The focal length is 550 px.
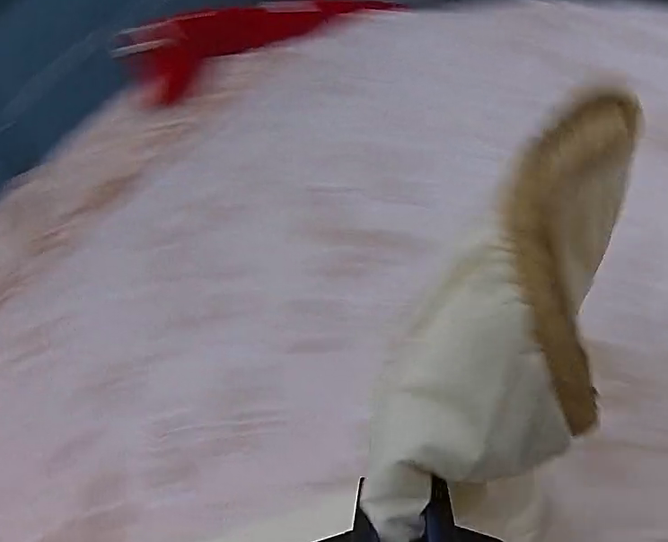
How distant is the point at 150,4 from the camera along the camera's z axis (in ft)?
4.680

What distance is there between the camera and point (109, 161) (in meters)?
1.183

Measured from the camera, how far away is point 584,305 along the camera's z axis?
0.298 m

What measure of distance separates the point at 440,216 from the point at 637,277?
186mm

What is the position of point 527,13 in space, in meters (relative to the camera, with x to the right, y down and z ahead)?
(0.283, -0.413, 0.763)

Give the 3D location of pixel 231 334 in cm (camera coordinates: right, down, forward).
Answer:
(-9.1, 5.4, 48.3)

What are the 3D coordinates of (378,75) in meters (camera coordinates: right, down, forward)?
(0.062, -0.308, 0.836)

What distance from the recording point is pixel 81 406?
1.799 ft

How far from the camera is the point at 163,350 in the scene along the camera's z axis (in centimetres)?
53.0

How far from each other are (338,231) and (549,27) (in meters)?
0.442

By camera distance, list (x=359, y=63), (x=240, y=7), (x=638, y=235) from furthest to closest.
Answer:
(x=240, y=7) > (x=359, y=63) > (x=638, y=235)

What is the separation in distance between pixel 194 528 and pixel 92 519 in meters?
0.133

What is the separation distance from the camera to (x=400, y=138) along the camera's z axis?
61.0 cm

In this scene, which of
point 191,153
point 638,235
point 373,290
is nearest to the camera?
point 638,235

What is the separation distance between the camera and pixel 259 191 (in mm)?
708

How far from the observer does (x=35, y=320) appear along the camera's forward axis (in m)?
0.881

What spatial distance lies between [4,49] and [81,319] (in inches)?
44.21

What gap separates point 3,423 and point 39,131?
1.029 m

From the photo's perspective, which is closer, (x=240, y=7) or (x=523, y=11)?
(x=523, y=11)

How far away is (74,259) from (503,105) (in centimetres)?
83.3

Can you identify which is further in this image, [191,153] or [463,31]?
[191,153]

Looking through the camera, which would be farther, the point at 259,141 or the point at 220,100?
the point at 220,100

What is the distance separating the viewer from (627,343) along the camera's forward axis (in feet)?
0.867
